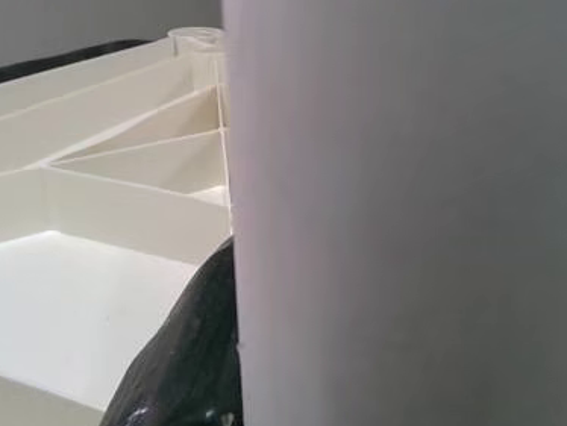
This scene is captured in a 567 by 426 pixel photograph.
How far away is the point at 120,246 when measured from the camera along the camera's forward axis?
10.78 inches

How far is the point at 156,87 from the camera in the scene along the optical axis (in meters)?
0.441

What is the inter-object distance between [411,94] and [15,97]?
38.4cm

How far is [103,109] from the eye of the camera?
399 mm

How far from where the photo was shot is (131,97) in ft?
1.375

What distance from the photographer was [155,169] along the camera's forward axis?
1.043 feet

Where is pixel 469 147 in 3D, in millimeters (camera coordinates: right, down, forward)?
(14, -5, 43)

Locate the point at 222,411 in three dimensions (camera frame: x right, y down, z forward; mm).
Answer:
(-6, 19, 61)

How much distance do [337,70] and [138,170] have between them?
0.916 feet

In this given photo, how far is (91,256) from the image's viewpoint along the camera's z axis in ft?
0.881

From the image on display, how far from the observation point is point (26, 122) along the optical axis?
359mm

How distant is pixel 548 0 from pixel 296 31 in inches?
0.75

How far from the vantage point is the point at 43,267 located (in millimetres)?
263

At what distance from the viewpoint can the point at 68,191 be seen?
290mm

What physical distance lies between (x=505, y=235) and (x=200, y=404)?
0.033 metres

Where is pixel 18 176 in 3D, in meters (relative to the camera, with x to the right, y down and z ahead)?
(-0.120, -0.017, 0.294)
